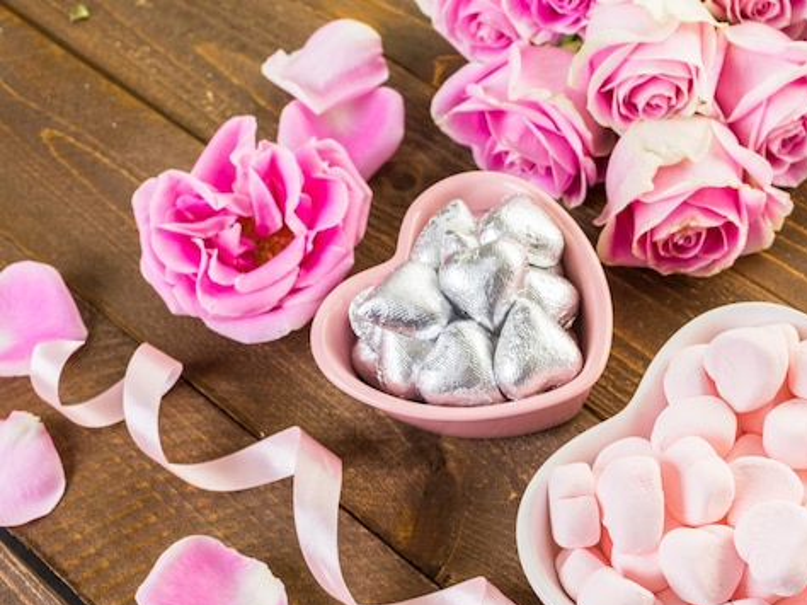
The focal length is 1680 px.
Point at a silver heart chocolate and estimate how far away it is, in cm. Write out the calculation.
Pixel: (533, 353)
Edge pixels: (532, 302), (535, 392)
Apparent size = sqrt((535 - 532)**2 + (392 - 302)**2) = 90 px
Actual size ~ 2.7 cm
Depth = focal length * actual size / apparent size = 1680 * 2.7 / 90 = 50.4 cm
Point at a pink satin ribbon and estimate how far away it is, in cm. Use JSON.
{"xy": [309, 515], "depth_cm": 52.3}
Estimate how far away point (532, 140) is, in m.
0.554
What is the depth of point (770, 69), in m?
0.538
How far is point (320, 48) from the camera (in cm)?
59.9
